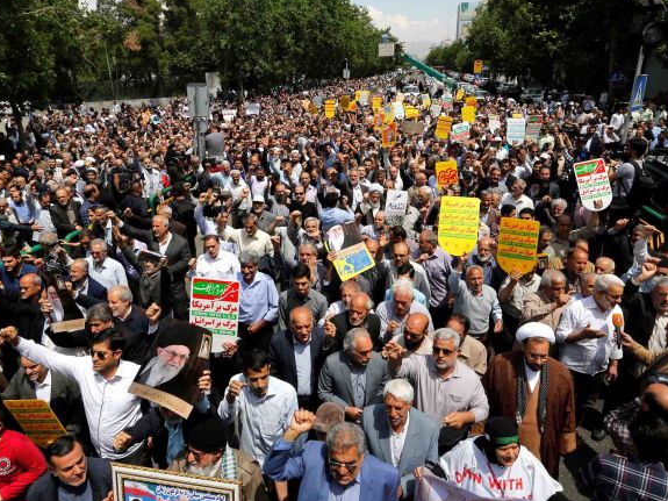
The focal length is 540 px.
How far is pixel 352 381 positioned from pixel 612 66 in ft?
129

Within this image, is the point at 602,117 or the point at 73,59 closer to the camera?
the point at 602,117

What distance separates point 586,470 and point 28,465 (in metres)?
3.57

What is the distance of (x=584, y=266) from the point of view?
5.84 m

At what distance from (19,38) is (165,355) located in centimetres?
2030

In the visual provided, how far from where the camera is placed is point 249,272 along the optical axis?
5688 mm

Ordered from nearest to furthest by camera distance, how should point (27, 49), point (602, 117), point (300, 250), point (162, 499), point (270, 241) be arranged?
point (162, 499), point (300, 250), point (270, 241), point (27, 49), point (602, 117)

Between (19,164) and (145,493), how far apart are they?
1450cm

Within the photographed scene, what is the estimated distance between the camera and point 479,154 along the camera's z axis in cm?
1351

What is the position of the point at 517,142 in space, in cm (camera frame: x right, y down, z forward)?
(470, -279, 1416)

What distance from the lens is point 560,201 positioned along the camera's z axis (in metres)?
7.94

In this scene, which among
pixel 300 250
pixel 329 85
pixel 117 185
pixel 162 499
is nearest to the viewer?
pixel 162 499

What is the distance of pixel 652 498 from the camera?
303 centimetres

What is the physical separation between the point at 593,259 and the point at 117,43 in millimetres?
58525

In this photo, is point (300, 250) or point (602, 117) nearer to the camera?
point (300, 250)

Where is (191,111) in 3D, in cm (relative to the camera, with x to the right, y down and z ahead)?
(-364, -355, 1342)

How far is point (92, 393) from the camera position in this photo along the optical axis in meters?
3.95

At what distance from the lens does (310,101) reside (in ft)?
99.9

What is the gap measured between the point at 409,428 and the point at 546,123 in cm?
2319

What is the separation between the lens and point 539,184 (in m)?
9.66

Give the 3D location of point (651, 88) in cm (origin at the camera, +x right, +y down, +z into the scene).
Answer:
(2254, -1154, 3979)

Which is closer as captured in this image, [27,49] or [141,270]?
[141,270]

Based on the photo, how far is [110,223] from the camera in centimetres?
721
